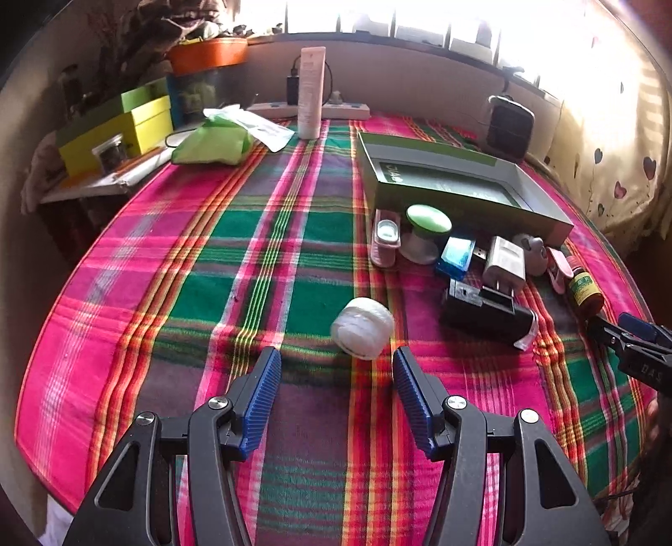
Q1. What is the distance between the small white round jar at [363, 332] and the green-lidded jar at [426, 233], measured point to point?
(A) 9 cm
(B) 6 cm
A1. A

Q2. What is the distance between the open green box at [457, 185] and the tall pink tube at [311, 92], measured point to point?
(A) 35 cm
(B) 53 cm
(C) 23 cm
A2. C

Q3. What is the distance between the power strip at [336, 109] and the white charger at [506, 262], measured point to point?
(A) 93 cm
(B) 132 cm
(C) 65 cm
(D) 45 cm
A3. D

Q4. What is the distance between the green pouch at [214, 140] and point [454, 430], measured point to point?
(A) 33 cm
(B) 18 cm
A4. A

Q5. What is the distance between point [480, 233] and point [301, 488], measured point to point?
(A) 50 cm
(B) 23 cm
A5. B

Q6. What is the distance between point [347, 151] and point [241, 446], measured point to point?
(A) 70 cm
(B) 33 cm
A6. B

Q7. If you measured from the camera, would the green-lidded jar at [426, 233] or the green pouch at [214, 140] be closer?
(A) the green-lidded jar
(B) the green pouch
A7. A

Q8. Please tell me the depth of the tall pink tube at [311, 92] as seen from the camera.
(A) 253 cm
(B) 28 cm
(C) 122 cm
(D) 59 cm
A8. B

